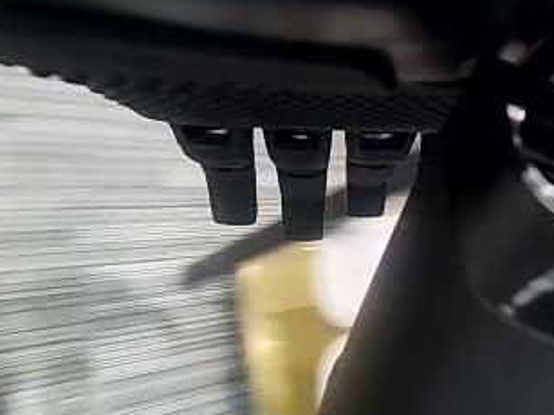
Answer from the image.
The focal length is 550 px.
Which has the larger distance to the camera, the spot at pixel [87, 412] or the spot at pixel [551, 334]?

spot at pixel [87, 412]

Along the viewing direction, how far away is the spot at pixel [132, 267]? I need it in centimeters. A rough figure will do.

65

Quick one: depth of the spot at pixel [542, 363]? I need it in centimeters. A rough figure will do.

6

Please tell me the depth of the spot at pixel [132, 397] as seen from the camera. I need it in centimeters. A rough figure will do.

63

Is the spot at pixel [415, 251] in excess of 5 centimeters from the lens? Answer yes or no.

yes

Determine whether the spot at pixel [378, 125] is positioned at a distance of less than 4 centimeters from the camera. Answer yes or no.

no

